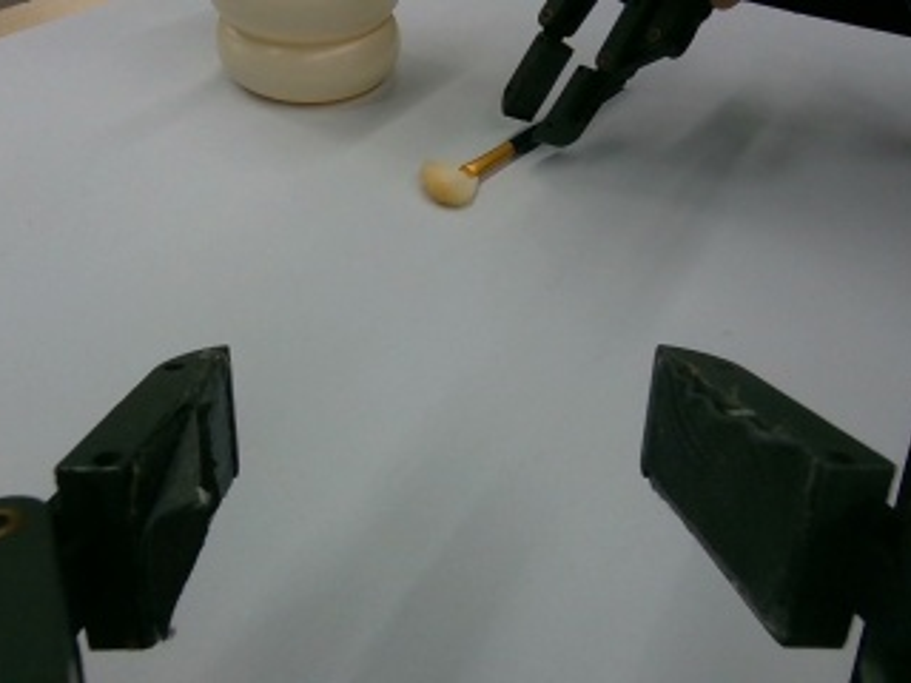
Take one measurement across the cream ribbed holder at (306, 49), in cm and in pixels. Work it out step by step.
Physical size ≈ 9.5 cm
Edges: (220, 51), (397, 51)
Size in the image = 397 − 220 = 177 px
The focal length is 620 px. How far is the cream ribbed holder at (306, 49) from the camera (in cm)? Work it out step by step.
Depth = focal length × physical size / size in the image = 620 × 9.5 / 177 = 33.3 cm
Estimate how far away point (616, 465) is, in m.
0.200
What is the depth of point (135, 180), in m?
0.290
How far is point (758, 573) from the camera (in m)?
0.077
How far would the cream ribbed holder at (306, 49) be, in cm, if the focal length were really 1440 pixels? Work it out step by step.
Depth = focal length × physical size / size in the image = 1440 × 9.5 / 177 = 77.3 cm
